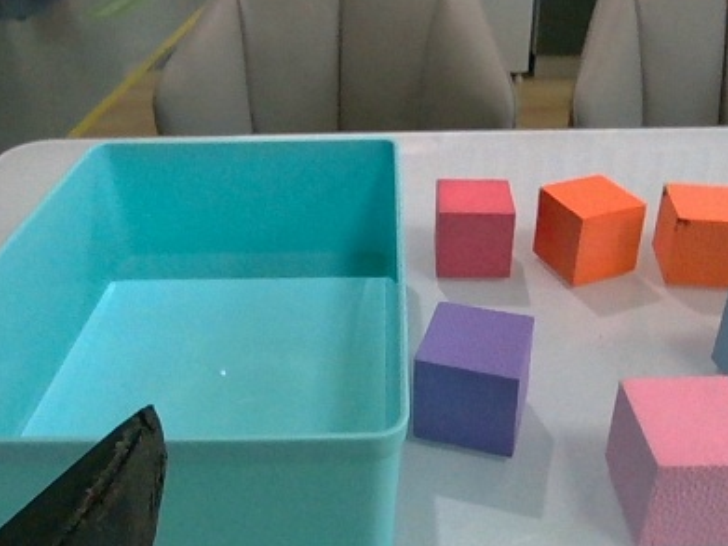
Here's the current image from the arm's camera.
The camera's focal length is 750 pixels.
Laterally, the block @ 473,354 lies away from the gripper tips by four centimetres right.
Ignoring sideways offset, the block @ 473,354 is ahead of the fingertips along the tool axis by twenty-four centimetres.
